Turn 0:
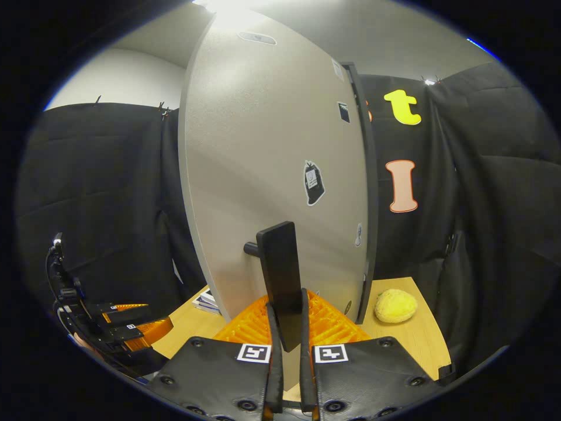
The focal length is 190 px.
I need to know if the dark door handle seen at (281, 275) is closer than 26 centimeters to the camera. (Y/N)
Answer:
Y.
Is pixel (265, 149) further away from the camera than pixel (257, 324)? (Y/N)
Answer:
Y.
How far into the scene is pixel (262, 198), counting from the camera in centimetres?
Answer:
14.6
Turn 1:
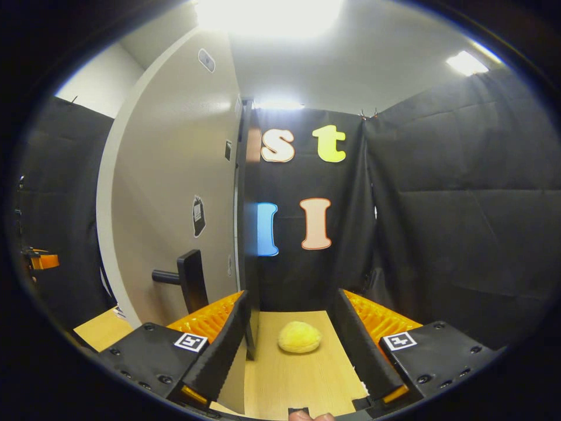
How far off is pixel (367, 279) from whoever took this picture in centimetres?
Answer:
86.9
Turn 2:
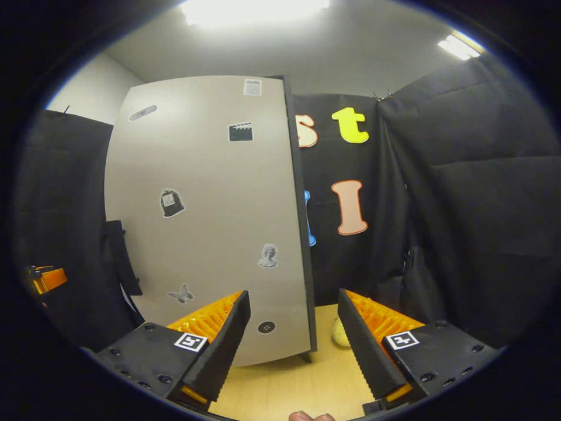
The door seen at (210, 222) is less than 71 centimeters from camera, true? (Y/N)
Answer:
Y.
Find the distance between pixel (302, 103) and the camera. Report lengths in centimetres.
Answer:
90.9
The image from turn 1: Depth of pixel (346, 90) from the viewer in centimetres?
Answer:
103.6
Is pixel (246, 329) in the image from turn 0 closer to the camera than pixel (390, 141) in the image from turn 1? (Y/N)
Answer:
Y.
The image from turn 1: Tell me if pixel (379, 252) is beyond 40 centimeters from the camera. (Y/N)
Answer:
Y.
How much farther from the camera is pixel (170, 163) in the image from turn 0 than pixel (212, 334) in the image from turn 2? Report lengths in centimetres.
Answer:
70.1
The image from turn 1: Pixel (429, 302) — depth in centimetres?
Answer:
45.2
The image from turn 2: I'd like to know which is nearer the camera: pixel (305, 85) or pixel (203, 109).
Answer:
pixel (203, 109)
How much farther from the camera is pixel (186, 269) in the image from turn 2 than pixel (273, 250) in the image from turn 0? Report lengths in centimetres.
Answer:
14.5
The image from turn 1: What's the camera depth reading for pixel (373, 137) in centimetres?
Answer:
88.7
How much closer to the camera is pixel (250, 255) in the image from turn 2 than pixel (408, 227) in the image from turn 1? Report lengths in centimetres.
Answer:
33.2
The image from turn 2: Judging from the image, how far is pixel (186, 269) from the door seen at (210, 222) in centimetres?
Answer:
10.1
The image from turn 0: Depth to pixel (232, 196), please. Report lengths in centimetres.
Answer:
12.8
